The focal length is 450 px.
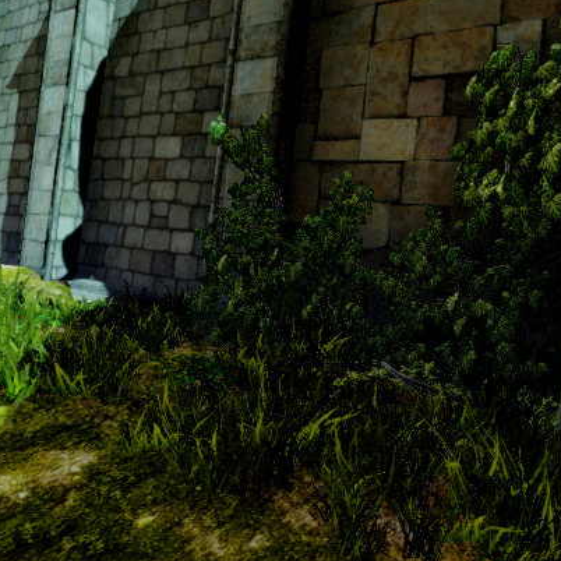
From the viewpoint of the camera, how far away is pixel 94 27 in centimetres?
656

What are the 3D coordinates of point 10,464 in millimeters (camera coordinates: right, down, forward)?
(-1293, 869, 2336)

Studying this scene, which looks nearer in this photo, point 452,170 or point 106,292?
point 452,170

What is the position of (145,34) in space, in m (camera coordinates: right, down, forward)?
(-1.97, -3.64, 6.39)

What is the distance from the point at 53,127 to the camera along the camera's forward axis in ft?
21.6

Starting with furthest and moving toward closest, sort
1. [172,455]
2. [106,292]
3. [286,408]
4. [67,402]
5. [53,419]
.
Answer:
1. [106,292]
2. [67,402]
3. [53,419]
4. [286,408]
5. [172,455]

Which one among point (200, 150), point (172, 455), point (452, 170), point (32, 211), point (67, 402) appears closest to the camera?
point (172, 455)

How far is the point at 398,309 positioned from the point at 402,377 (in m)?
0.82

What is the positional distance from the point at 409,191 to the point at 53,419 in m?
3.47

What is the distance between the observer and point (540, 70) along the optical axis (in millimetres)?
3529

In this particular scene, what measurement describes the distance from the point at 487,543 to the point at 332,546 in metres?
0.62

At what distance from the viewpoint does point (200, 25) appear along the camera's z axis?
5827 mm

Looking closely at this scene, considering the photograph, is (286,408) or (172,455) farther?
(286,408)

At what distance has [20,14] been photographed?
323 inches

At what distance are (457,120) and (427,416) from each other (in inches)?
116

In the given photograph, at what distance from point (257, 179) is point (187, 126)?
80.6 inches

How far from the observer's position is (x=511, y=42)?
12.5 ft

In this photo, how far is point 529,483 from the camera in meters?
1.85

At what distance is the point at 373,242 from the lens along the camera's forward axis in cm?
451

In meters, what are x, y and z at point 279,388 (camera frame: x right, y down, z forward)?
(0.01, 0.71, 3.07)

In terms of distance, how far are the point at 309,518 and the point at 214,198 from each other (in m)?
3.62

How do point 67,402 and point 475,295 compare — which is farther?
point 475,295

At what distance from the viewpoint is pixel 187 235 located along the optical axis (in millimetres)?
5810
